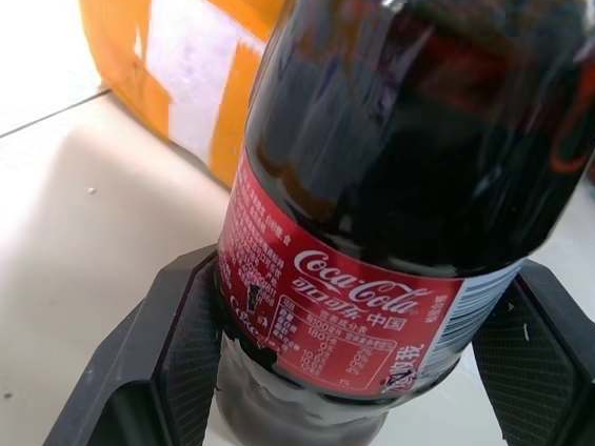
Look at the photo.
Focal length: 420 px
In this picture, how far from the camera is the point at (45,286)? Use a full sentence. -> From the viewpoint of this photo, the point at (45,286) is 5.2 in away.
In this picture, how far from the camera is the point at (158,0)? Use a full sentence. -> From the viewpoint of this photo, the point at (158,0) is 5.4 in away.
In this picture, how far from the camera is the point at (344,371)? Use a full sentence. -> From the viewpoint of this photo, the point at (344,371) is 2.5 in away.
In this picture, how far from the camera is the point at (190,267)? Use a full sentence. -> From the viewpoint of this photo, the point at (190,267) is 3.0 in away.
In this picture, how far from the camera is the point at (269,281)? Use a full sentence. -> From the viewpoint of this photo, the point at (269,281) is 2.5 in away.
